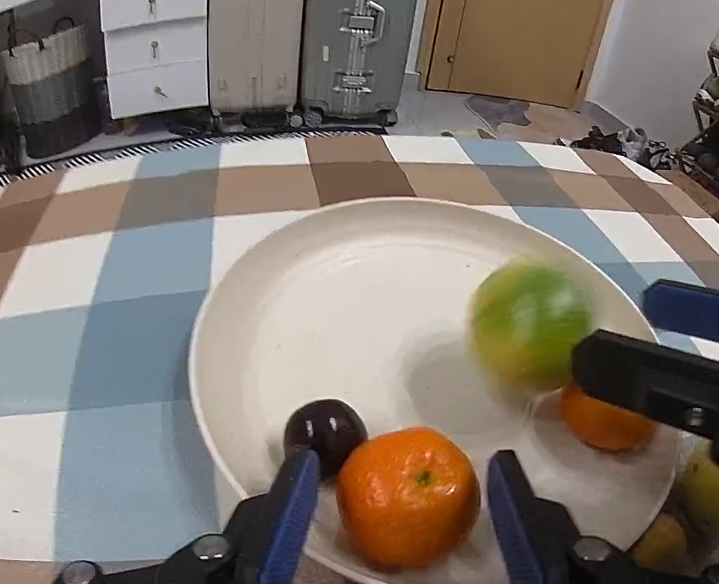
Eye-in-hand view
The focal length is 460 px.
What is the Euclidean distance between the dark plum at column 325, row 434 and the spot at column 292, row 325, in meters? 0.074 m
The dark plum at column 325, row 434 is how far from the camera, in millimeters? 139 mm
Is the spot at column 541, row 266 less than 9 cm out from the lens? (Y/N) N
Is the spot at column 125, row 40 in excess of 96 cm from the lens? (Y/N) Y
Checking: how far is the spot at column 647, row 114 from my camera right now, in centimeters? 206.6 cm
